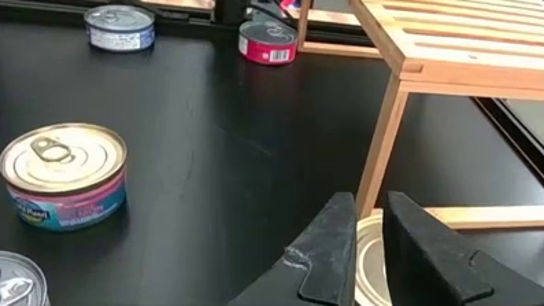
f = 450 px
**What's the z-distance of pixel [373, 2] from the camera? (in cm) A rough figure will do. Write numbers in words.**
thirty-seven centimetres

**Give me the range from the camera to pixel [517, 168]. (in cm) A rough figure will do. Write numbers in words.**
forty-nine centimetres

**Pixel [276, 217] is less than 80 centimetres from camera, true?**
yes

